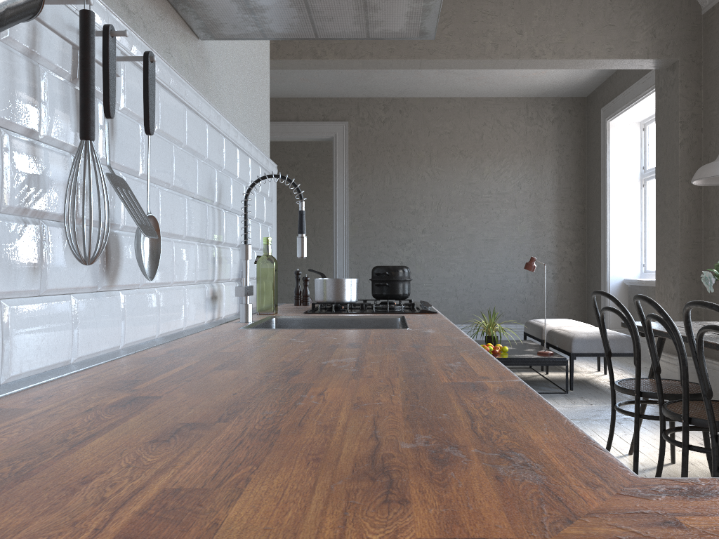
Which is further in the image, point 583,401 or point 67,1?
point 583,401

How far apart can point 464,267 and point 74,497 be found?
7.89 metres

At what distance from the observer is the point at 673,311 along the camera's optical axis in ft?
17.3

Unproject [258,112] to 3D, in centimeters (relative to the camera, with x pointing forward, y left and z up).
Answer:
(276, 57, 70)

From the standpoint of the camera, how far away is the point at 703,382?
217cm

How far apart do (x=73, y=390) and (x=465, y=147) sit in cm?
774

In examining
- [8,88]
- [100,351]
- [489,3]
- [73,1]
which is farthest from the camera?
[489,3]

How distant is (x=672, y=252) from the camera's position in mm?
5312

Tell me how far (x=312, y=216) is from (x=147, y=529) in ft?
33.8

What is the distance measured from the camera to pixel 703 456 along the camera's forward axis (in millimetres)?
3372

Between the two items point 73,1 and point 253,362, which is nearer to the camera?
point 73,1

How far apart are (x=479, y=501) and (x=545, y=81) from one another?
7764 mm

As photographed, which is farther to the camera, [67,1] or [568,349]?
[568,349]

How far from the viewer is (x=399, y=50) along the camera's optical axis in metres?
5.19

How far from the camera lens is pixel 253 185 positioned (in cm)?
192

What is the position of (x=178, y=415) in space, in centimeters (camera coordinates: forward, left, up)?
(69, 23, -16)

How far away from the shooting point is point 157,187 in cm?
144

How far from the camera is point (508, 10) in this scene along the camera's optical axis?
519cm

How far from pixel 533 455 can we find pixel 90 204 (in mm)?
717

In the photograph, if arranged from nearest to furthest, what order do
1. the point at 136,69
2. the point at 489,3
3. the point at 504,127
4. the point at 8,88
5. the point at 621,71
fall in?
the point at 8,88
the point at 136,69
the point at 489,3
the point at 621,71
the point at 504,127

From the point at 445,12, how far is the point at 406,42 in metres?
0.41

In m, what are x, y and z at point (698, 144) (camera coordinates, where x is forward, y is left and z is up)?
(5.19, -2.60, 1.04)

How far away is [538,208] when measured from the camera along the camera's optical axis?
8233mm
